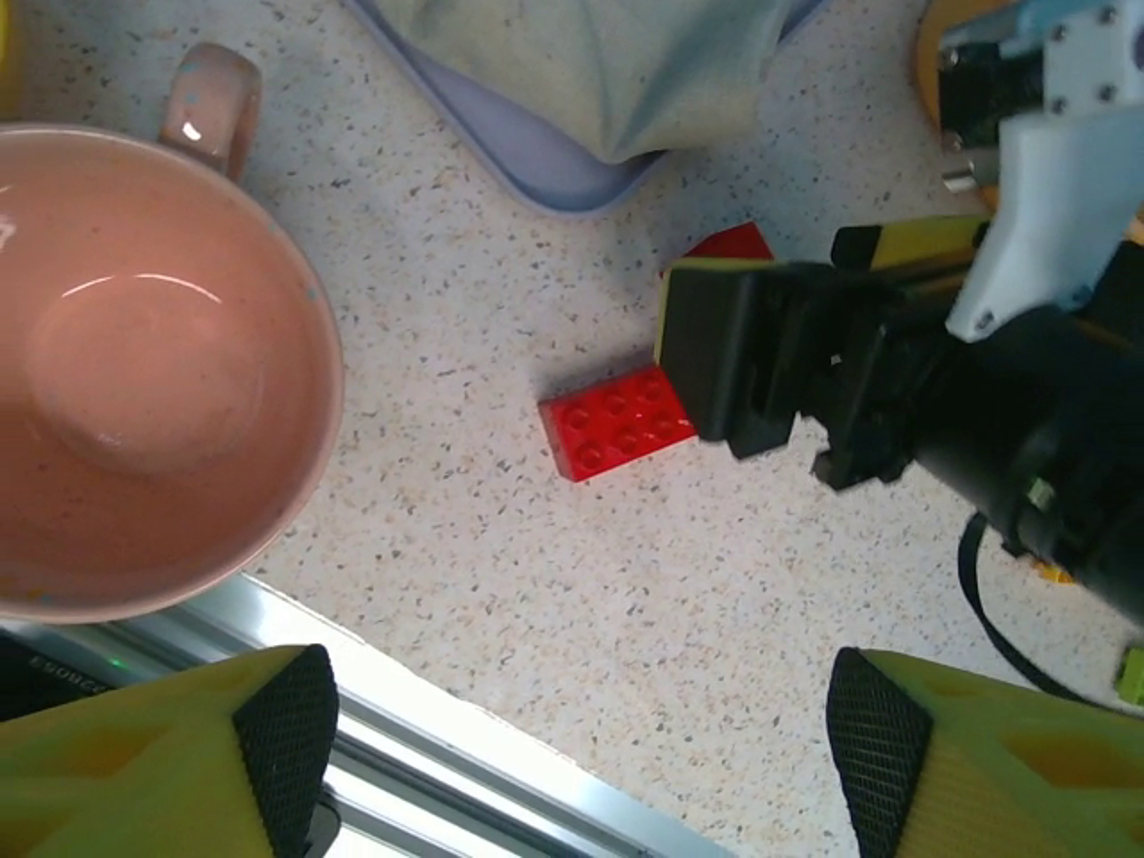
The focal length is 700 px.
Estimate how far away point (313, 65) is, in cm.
24.2
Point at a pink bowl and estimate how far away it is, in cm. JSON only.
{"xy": [143, 376], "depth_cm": 22.5}
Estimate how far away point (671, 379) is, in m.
0.235
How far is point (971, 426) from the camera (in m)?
0.179
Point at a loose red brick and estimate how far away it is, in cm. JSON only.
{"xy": [615, 420], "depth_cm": 26.9}
